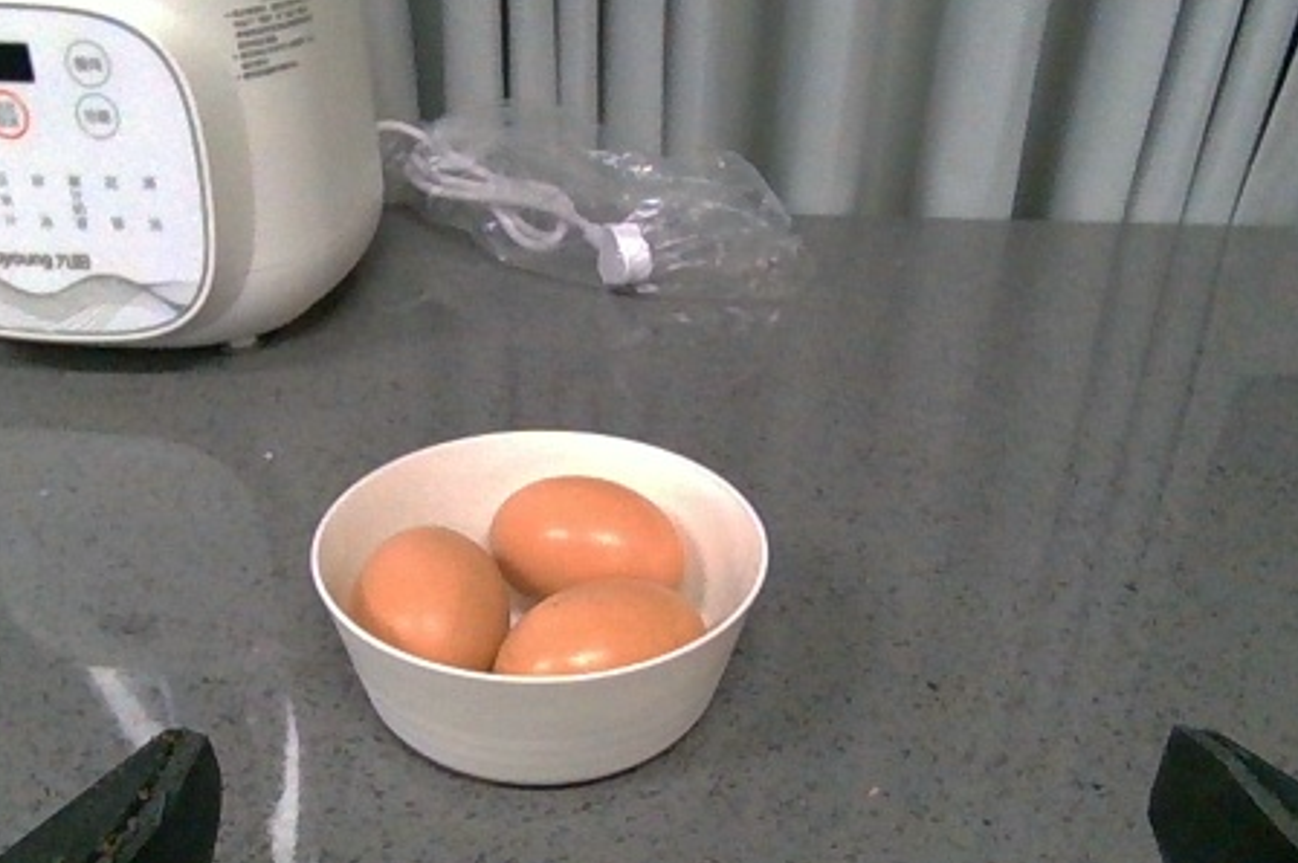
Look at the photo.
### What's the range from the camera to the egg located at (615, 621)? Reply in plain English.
The z-distance from the camera to the egg located at (615, 621) is 27.6 cm.

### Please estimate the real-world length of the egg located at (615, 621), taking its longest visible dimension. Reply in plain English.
Physically, the egg located at (615, 621) is about 4.8 cm in length.

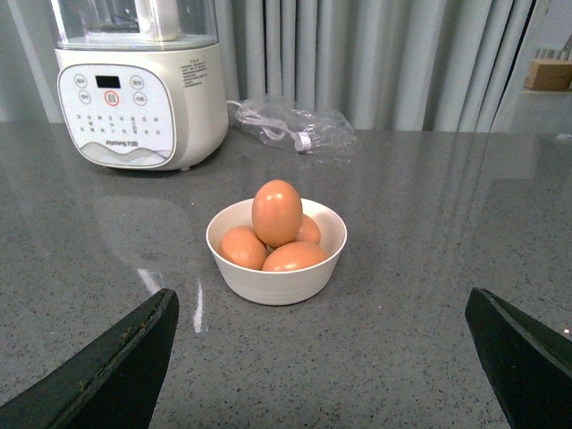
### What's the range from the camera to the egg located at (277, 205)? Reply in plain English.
The z-distance from the camera to the egg located at (277, 205) is 28.3 cm.

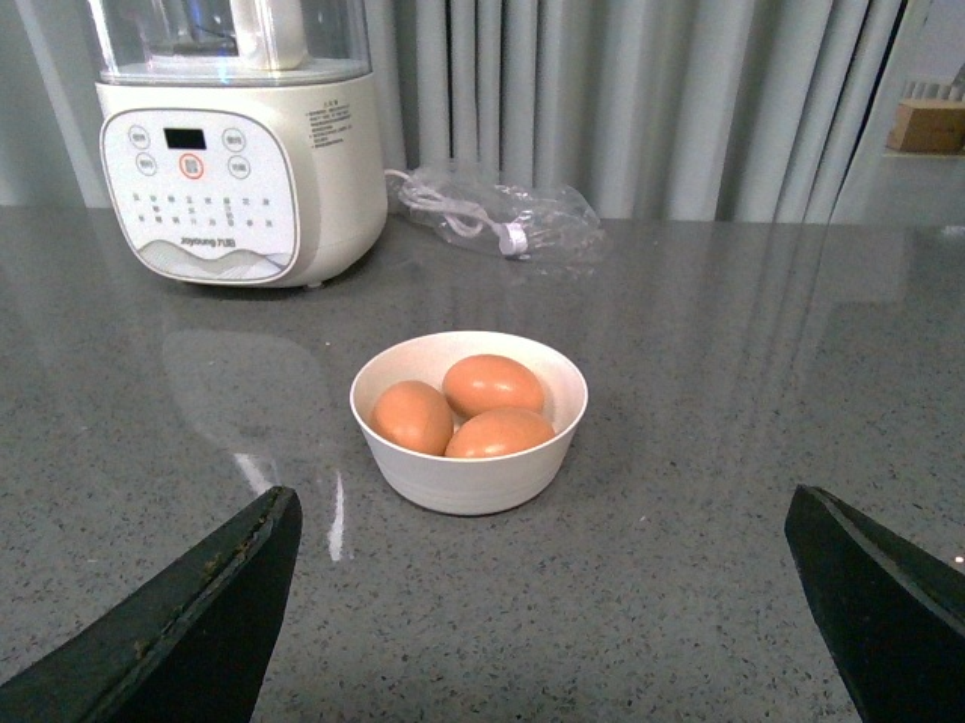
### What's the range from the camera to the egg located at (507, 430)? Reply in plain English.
The z-distance from the camera to the egg located at (507, 430) is 27.6 cm.

